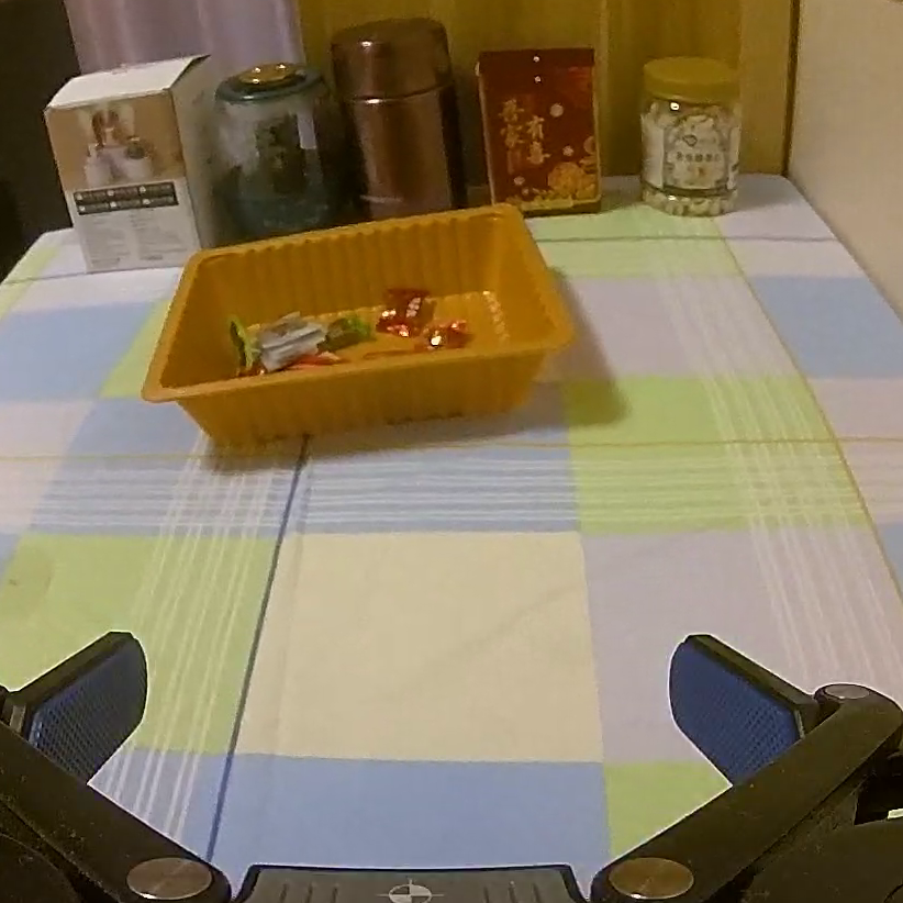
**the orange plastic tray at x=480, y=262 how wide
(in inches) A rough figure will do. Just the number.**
11

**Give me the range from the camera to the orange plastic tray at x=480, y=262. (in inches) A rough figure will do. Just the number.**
26

